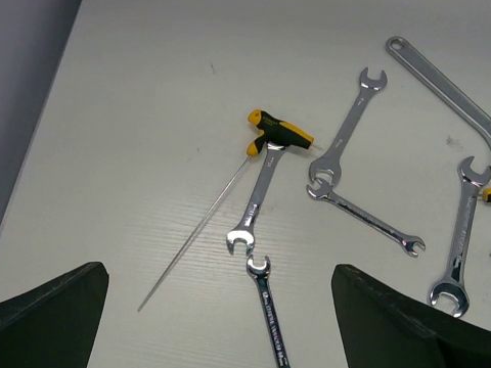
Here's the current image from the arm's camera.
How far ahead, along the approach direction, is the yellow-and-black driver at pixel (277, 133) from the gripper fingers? 27.2 centimeters.
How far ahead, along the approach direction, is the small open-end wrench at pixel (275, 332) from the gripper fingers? 8.1 centimeters.
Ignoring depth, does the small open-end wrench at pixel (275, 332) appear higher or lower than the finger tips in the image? Lower.
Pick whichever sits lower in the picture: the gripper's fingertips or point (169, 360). Point (169, 360).
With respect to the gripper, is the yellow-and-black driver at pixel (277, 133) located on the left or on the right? Right.
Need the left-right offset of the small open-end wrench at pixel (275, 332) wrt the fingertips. 4.6 centimeters to the right.
